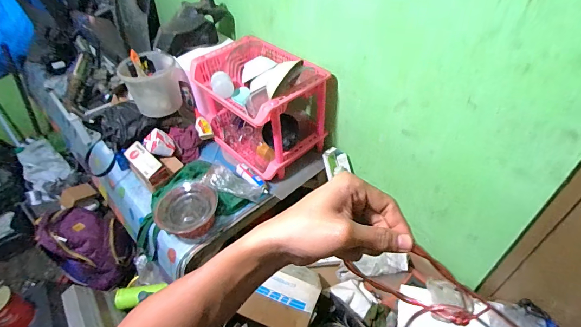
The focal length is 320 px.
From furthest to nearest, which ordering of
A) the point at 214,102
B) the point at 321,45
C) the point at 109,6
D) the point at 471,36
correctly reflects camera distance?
the point at 109,6 → the point at 214,102 → the point at 321,45 → the point at 471,36

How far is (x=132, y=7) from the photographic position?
1.694 meters

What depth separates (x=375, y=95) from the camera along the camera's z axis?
1032 mm

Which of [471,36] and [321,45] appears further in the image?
[321,45]

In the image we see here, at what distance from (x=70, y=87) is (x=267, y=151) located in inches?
36.47

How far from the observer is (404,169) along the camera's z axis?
1.080 meters

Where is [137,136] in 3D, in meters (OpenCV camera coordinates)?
(-0.603, -0.106, 1.270)

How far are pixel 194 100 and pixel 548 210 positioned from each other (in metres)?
1.242

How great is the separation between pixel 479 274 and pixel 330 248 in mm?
1058

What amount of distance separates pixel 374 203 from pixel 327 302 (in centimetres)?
105.4

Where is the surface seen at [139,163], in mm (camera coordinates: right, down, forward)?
(-551, -1, 1177)

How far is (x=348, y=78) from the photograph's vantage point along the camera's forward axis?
1079 millimetres

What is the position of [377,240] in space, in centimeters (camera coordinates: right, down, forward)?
(7.0, 6.1, 25.8)

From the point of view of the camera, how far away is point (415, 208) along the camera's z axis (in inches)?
44.11

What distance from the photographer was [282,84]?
39.04 inches

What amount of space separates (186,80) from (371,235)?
1.190 m

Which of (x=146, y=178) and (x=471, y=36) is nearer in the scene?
(x=471, y=36)

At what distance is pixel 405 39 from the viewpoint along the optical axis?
34.10 inches

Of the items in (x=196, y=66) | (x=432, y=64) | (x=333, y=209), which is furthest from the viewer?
(x=196, y=66)

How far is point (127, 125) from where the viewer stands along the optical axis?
1223mm

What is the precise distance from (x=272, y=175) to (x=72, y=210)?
3.179ft

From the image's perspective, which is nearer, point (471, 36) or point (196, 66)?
point (471, 36)

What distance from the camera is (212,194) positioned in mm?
1073
